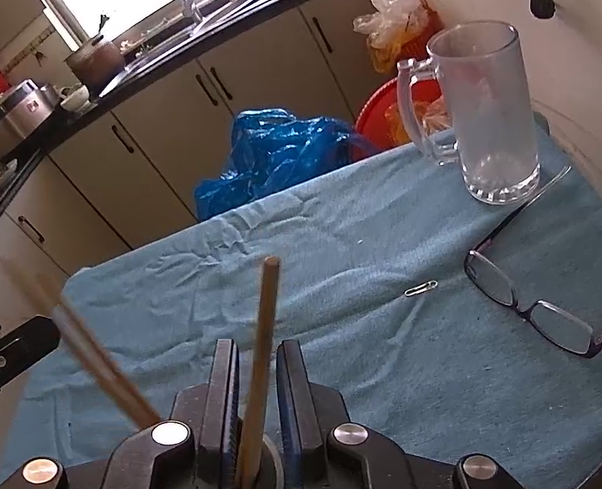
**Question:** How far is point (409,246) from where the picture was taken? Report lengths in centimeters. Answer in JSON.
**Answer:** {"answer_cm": 37.9}

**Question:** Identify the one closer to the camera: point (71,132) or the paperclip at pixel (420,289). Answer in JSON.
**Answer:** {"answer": "paperclip at pixel (420,289)"}

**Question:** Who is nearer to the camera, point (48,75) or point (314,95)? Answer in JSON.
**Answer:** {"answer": "point (314,95)"}

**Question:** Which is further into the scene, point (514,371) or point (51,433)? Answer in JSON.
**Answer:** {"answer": "point (51,433)"}

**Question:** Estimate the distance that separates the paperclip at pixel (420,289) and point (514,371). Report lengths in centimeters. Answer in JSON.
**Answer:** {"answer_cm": 10.8}

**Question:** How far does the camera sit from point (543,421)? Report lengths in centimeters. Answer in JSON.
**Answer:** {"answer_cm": 22.4}

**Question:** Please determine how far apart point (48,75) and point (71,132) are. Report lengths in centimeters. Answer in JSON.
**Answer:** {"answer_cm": 61.6}

